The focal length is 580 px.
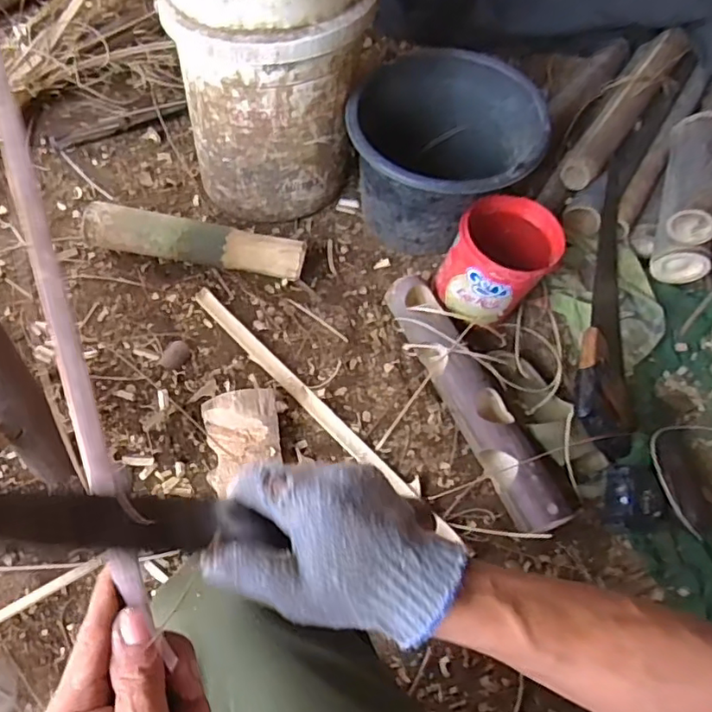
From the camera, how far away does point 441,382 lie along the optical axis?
0.871 meters

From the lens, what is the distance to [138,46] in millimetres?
1143

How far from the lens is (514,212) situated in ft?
3.079

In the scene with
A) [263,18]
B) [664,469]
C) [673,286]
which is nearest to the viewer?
[263,18]

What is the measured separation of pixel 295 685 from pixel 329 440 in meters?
0.481

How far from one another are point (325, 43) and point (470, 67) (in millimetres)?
311

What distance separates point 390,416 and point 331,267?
0.287 m

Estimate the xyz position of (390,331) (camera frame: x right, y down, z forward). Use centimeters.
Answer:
(4.2, -3.3, 95.3)

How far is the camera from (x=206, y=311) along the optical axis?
0.912 meters

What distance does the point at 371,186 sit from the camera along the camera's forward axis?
3.088 ft

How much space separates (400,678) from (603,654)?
431 millimetres

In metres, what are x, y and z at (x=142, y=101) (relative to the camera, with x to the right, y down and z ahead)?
(-0.438, -0.504, 1.152)

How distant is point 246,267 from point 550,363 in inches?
19.45

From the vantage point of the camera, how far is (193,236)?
35.29 inches

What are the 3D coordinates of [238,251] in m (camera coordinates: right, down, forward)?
(-0.197, -0.163, 0.922)

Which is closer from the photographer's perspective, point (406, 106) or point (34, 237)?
point (34, 237)

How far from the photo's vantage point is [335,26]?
78.3 cm

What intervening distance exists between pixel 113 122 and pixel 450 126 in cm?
62.5

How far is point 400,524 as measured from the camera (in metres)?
0.341

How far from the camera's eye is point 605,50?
1.251m

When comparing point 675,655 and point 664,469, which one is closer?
point 675,655

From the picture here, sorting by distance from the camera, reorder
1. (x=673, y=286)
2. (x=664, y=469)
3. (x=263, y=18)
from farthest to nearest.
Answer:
(x=673, y=286) → (x=664, y=469) → (x=263, y=18)

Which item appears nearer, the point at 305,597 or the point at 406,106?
the point at 305,597
